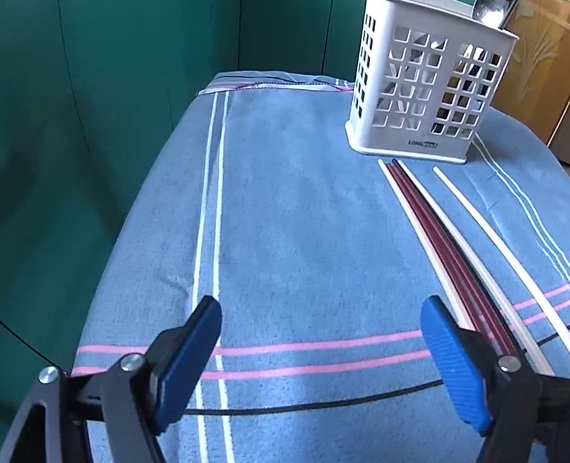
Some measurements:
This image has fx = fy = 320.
- What's the difference between how far pixel (80,237) is and how far pixel (360,281) is from the camera? Reply in plain English.
- Compared with pixel (360,281), pixel (80,237) is farther from the lens by 0.344 m.
- delta depth pixel (87,169) vs pixel (400,47)? Reply in plain English.
- Behind pixel (400,47), at a greater camera distance, sits pixel (87,169), by 0.322 m.
- Depth-wise, which is further back, pixel (74,194) or pixel (440,412)? Reply in plain English.
- From the camera's viewpoint, the farther of pixel (74,194) and pixel (440,412) is pixel (74,194).
- Report the depth value at pixel (359,310). Reply in plain English.
- The photo places pixel (359,310) at a depth of 0.190 m.
- Pixel (400,47) and pixel (360,281): distance? Reply in plain English.
- The vector from pixel (400,47) to pixel (360,281) has a length of 0.191 m.
